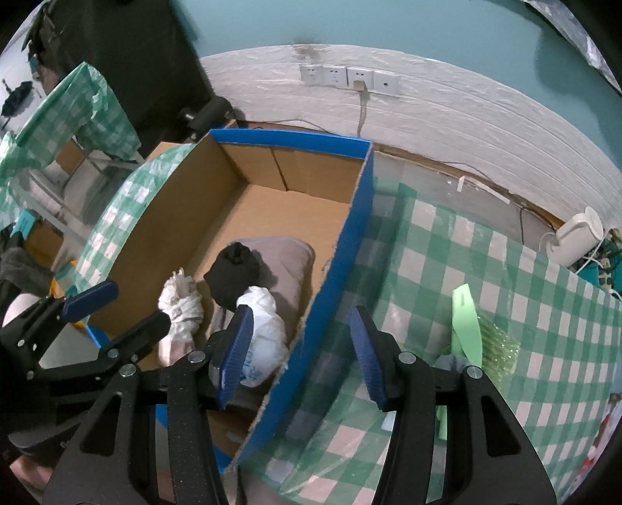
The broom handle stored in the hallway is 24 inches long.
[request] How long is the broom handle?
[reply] The broom handle is 24 inches long.
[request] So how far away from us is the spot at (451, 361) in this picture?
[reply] 7.7 in
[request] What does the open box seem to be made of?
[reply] It seems to be made of cardboard.
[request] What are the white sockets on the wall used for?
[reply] They are used to supply power to plugged-in electrical devices.
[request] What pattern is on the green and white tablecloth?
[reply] Checkered
